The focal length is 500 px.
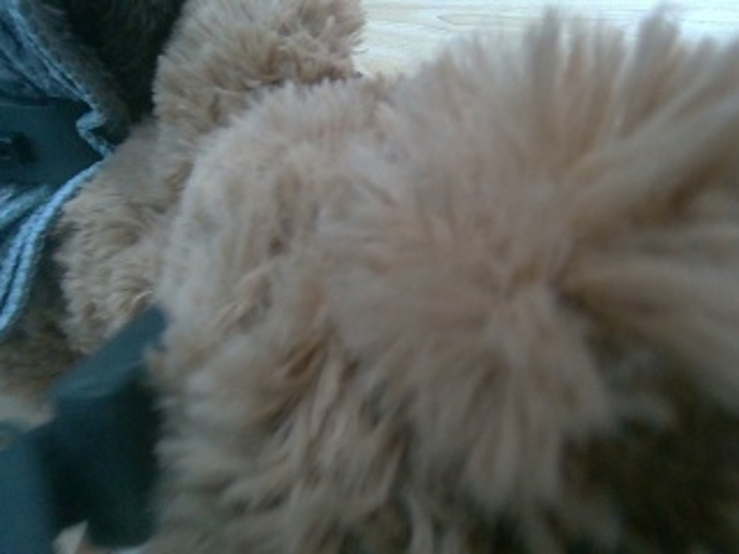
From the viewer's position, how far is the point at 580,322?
0.193ft

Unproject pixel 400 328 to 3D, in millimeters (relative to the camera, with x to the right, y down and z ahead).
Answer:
(4, 7, 65)

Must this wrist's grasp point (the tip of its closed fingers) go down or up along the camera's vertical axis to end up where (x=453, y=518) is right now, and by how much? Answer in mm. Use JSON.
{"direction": "down", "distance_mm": 22}

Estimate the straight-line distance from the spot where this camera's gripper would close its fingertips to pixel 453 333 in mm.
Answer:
49

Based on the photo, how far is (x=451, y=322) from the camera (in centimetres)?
6.3

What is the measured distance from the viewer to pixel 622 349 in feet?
0.19

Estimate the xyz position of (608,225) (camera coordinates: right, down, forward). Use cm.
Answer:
(2.9, -0.6, 6.0)

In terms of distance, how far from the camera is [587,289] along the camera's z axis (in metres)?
0.06

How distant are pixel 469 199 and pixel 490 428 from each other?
2.9 cm

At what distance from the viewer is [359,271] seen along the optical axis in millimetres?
68

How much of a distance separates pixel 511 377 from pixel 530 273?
1.3cm

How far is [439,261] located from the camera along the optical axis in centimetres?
6.6

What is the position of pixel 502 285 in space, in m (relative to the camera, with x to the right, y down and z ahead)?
(0.017, 0.001, 0.063)

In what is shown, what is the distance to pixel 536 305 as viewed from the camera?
2.39 inches

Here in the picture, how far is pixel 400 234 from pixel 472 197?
0.01m

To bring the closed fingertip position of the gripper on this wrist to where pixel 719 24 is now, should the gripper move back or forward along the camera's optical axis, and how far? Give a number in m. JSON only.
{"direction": "forward", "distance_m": 0.101}

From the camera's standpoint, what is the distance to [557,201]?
0.203 feet

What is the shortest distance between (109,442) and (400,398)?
0.04 meters

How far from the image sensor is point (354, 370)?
66mm

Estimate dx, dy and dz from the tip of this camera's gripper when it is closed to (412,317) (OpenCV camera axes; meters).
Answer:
(-0.011, -0.001, -0.047)

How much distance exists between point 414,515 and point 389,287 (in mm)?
28
